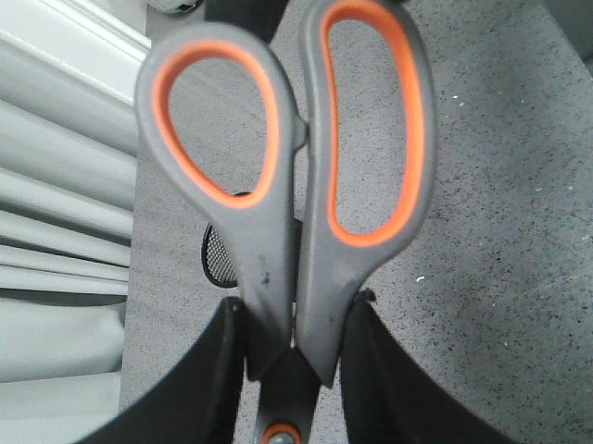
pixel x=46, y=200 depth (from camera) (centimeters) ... 67
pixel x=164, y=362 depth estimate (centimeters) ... 57
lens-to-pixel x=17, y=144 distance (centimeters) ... 68
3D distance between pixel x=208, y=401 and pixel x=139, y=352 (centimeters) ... 60
